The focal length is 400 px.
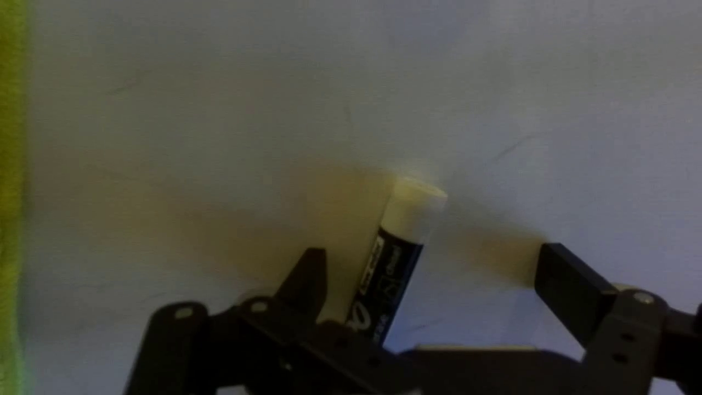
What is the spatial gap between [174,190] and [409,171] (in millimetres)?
86

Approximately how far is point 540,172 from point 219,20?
12.6 cm

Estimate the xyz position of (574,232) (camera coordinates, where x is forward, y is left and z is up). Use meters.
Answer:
(0.160, -0.088, -0.013)

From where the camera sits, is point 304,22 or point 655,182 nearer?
point 304,22

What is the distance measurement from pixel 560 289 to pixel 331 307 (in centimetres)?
8.6

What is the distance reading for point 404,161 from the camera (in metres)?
0.148

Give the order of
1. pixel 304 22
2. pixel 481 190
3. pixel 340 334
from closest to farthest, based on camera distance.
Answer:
pixel 340 334
pixel 304 22
pixel 481 190

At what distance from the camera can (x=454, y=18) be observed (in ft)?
0.442

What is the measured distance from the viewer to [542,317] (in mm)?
170

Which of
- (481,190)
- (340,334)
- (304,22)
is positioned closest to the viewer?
(340,334)

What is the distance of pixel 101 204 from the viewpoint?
0.478 ft

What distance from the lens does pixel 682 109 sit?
14.8 cm

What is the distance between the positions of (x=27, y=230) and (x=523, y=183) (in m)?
0.184

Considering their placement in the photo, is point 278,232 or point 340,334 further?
point 278,232

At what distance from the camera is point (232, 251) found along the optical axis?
0.505 feet

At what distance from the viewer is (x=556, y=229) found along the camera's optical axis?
15.9 cm

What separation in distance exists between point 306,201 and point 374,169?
28 millimetres

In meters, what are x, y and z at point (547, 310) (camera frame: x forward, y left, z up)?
(0.169, -0.082, -0.047)

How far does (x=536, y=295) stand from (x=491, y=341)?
27 millimetres

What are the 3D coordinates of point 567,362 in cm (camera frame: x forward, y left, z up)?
(9.0, -4.8, -3.6)

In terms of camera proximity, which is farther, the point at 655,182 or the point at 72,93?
the point at 655,182

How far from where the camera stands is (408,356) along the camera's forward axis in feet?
0.282

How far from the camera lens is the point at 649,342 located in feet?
0.292
